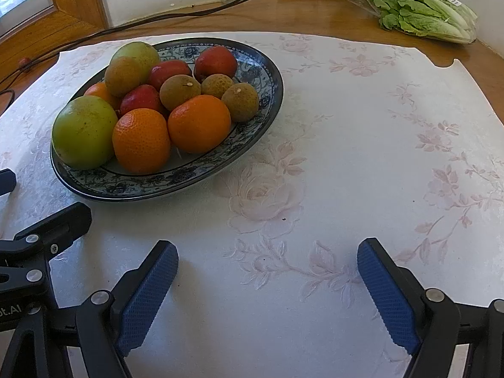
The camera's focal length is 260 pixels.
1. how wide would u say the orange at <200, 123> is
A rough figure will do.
0.04 m
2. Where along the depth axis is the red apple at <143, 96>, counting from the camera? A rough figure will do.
0.15 m
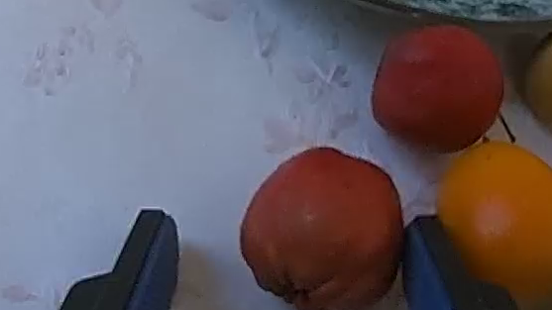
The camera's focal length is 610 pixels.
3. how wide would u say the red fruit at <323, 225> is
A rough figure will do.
0.03 m
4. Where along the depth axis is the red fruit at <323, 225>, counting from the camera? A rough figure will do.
0.11 m
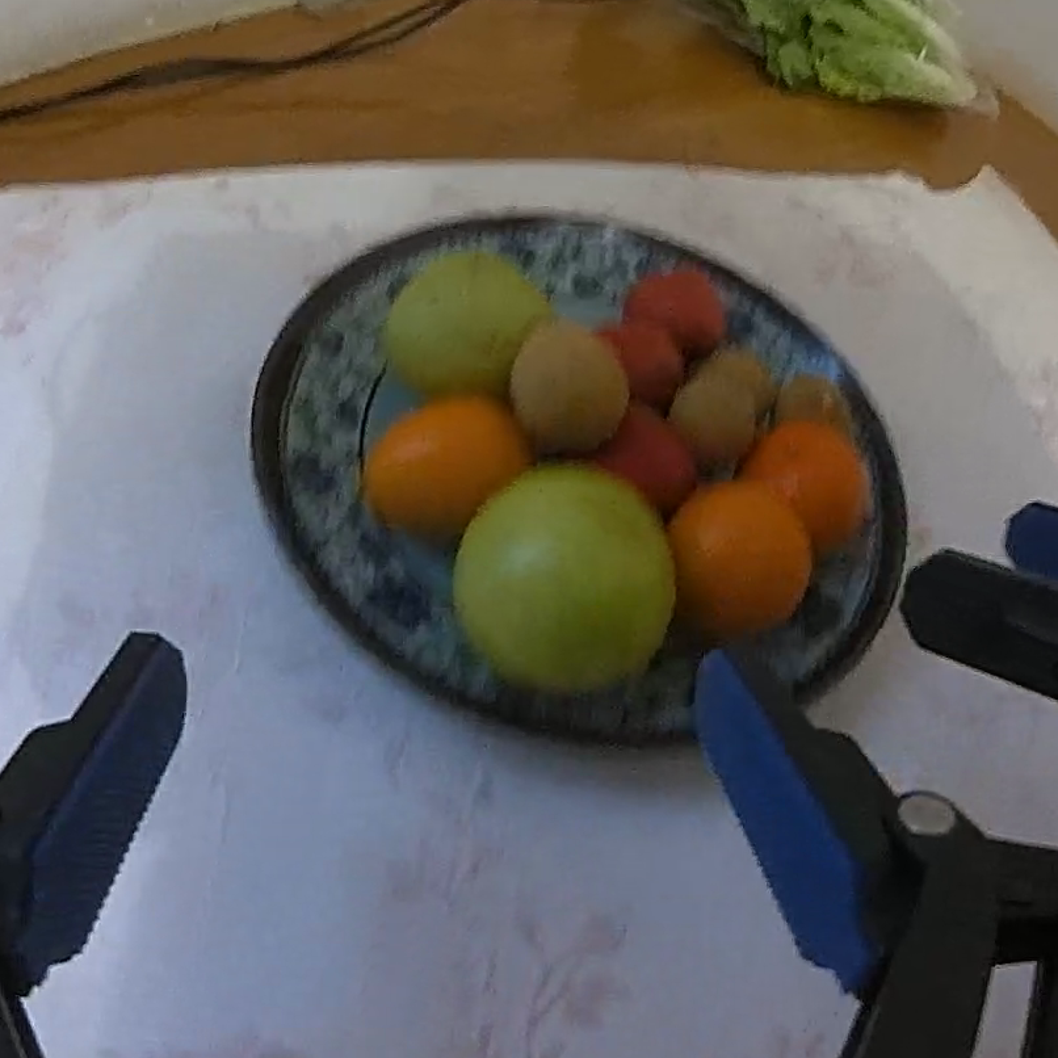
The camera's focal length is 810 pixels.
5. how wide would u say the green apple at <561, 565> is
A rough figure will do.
0.04 m
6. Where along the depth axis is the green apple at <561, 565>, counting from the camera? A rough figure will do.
0.14 m
